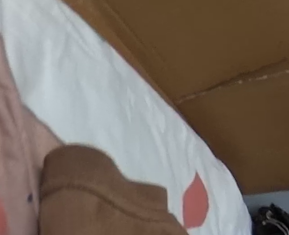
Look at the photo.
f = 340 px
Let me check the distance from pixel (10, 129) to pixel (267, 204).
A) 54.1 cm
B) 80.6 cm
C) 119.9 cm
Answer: A
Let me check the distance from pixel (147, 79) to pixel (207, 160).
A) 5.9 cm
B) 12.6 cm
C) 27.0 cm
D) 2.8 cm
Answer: B
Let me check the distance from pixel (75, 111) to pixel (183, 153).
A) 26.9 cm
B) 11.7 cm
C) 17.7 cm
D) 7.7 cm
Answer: C
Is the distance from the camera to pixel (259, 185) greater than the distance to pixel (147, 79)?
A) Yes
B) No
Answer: A
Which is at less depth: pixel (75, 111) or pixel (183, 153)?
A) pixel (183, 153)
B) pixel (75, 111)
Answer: B
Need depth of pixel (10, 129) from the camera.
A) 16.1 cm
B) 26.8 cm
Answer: A
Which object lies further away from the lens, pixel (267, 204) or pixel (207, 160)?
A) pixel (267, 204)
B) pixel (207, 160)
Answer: A
